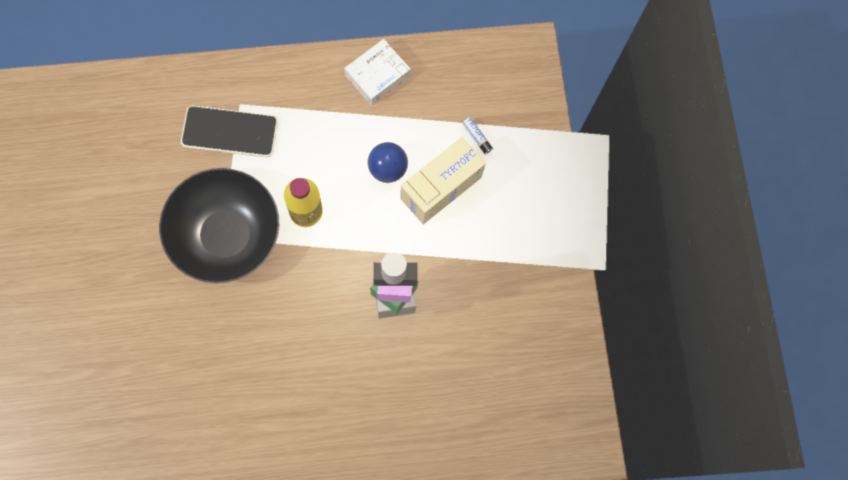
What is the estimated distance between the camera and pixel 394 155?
1559 mm

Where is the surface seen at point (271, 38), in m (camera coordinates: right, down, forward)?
(-0.380, -0.502, 2.451)

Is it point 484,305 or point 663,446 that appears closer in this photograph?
point 484,305

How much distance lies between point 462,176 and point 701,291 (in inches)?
16.71

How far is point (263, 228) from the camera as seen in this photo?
157.2 cm

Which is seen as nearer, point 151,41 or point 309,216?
point 309,216

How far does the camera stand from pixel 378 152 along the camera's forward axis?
1562 millimetres

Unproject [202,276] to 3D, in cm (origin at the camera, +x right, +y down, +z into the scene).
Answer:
(-34.3, 5.6, 152.2)

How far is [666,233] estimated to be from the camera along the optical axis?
172.0 cm

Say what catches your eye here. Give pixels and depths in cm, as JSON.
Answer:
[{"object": "bottle", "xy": [303, 202], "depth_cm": 149.2}, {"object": "box", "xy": [377, 72], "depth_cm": 163.2}]

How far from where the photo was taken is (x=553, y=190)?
63.93 inches

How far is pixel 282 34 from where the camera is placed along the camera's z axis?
2.455 m

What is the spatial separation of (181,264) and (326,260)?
22.6 centimetres

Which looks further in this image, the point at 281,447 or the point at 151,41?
the point at 151,41

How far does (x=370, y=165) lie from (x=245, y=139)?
21.8cm

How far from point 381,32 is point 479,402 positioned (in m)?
1.229

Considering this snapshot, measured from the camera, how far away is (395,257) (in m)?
1.329

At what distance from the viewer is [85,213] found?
1.583m
